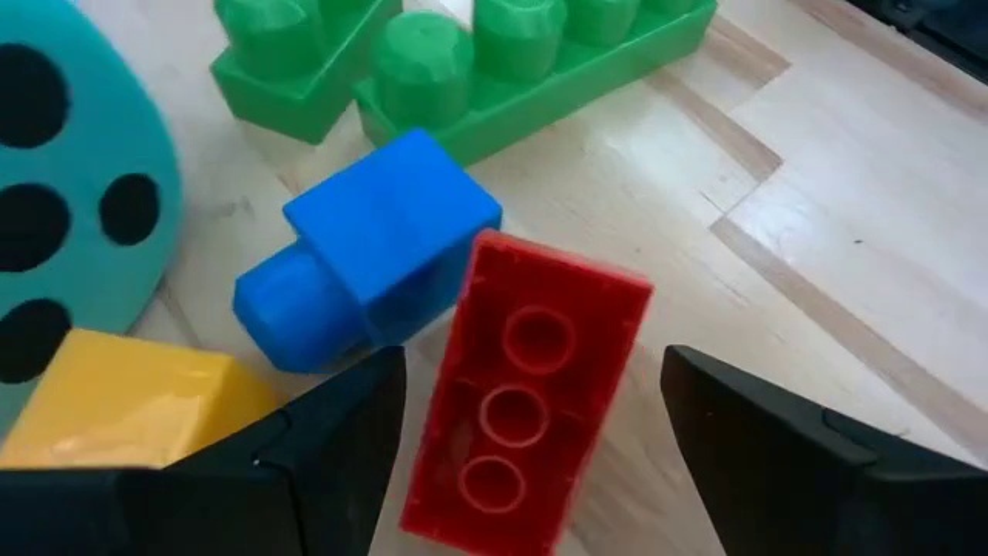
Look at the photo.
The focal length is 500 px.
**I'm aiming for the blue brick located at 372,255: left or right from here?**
That's left.

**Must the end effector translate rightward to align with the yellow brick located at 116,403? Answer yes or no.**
No

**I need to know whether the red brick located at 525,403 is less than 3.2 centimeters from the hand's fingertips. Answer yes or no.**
Yes

